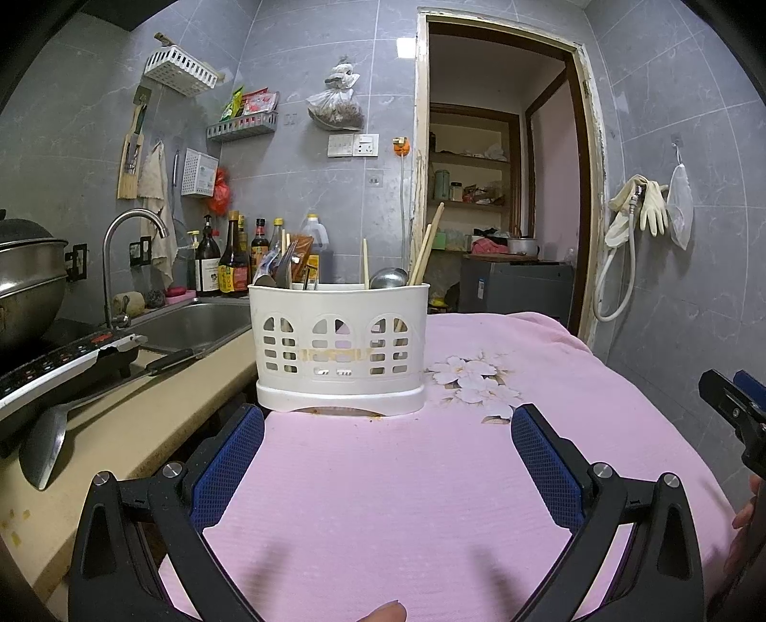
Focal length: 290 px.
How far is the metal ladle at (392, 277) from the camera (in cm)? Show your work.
Real size ≈ 4.3 cm
Endpoints: (370, 279), (408, 276)
Apparent size = √((408 − 370)² + (279 − 276)²) = 38 px
Depth = focal length × real size / apparent size = 290 × 4.3 / 38 = 32.8 cm
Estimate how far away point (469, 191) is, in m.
2.083
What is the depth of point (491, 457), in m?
0.222
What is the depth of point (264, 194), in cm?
92.5
